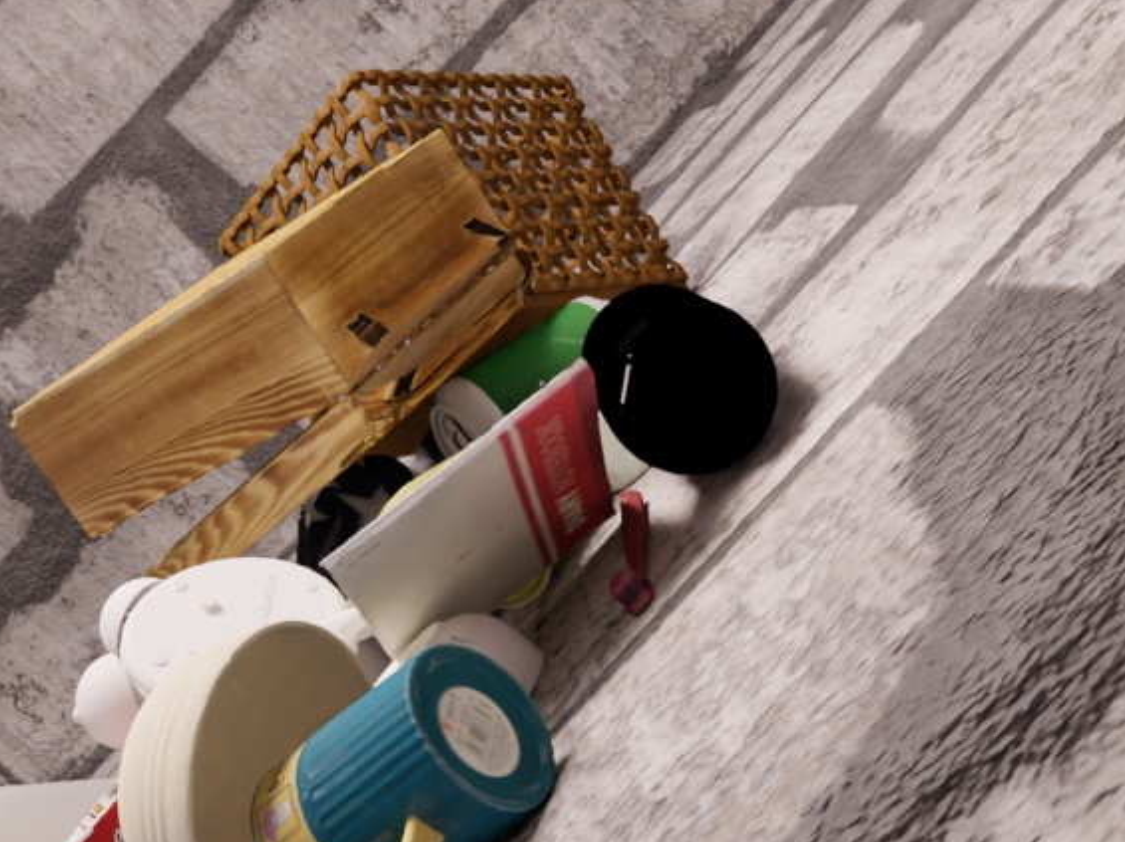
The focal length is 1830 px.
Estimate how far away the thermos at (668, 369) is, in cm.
93.0
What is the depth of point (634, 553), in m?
0.907
